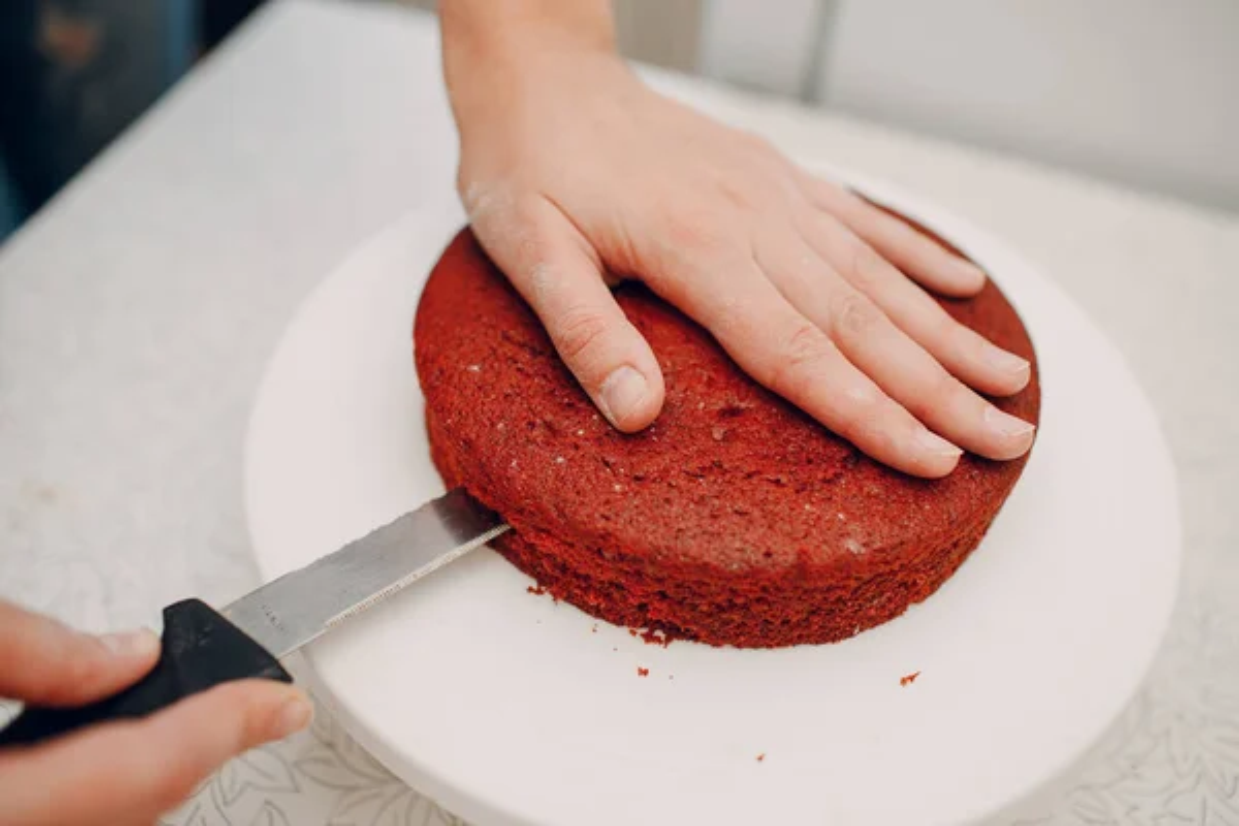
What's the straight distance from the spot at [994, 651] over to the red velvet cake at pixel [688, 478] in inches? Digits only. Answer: 3.9
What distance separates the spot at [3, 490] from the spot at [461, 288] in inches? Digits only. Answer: 7.0
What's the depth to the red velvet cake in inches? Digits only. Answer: 16.1
